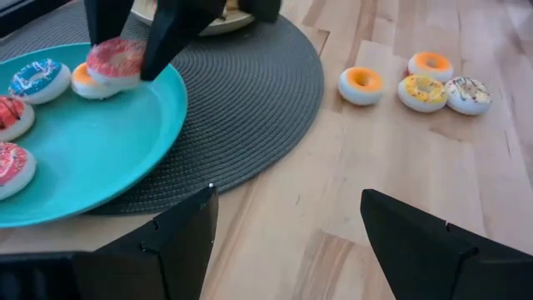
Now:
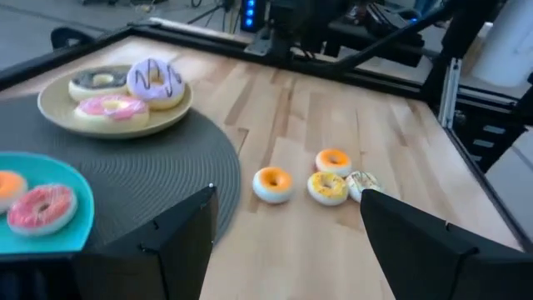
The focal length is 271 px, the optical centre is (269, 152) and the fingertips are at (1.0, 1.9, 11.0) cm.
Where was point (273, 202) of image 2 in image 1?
[360, 104]
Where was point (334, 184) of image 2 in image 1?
[431, 89]
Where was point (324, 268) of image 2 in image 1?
[415, 173]
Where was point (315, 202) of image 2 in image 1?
[406, 108]
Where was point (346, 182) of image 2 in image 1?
[445, 87]
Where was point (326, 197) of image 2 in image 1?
[420, 103]
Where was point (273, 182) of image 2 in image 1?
[362, 82]
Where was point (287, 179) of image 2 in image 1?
[377, 80]
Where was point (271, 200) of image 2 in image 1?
[358, 101]
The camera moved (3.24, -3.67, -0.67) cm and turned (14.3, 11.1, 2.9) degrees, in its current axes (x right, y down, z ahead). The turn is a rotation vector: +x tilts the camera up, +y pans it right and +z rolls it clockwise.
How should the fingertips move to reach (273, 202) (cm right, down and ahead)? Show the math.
In image 1: (360, 104)
Lens distortion: small
With the camera's turn undone = (360, 104) rotated by (-14.3, -11.1, -2.9) degrees = (303, 170)
Parallax in y = 170 - 202 = -32 px
Pixels from centre = 170 - 152 = 18 px
Depth = (focal length × move down - pixels from centre × move ahead) / parallax = (271 × (-3.67) - 18 × (-0.67)) / (-32) = (-994.57 - (-12.06)) / (-32) = -982.51 / (-32) = 30.7 cm
Right of the camera = (x - centre x) × depth / focal length = (273 - 269) × 30.7 / 271 = 0.5 cm
Down from the camera = (y - centre y) × depth / focal length = (202 - 152) × 30.7 / 271 = 5.7 cm
From the fingertips = (right, down, depth) - fingertips = (0.5, 5.7, 30.7) - (1.0, 1.9, 11.0) = (-0.5, 3.8, 19.7) cm
Between the fingers? no
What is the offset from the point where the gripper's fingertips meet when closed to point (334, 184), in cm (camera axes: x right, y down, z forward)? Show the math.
In image 1: (431, 89)
Lens distortion: small
With the camera's turn undone = (431, 89) rotated by (-14.3, -11.1, -2.9) degrees = (362, 154)
Parallax in y = 154 - 184 = -30 px
Pixels from centre = 154 - 152 = 2 px
Depth = (focal length × move down - pixels from centre × move ahead) / parallax = (271 × (-3.67) - 2 × (-0.67)) / (-30) = (-994.57 - (-1.34)) / (-30) = -993.23 / (-30) = 33.1 cm
Right of the camera = (x - centre x) × depth / focal length = (334 - 269) × 33.1 / 271 = 7.9 cm
Down from the camera = (y - centre y) × depth / focal length = (184 - 152) × 33.1 / 271 = 3.9 cm
From the fingertips = (right, down, depth) - fingertips = (7.9, 3.9, 33.1) - (1.0, 1.9, 11.0) = (6.9, 2.0, 22.1) cm
Between the fingers? no
